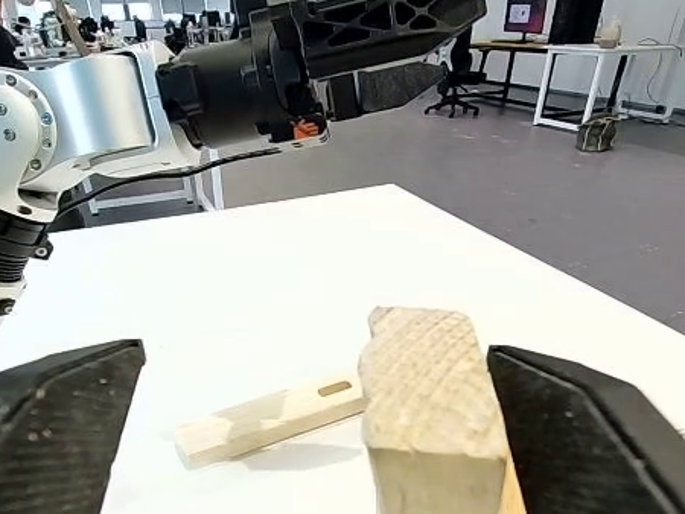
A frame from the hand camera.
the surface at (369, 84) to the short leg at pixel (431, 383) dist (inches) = 7.8
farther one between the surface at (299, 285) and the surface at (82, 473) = surface at (299, 285)
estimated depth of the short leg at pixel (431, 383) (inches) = 3.3
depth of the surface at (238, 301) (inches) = 20.8
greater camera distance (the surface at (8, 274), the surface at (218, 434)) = surface at (218, 434)
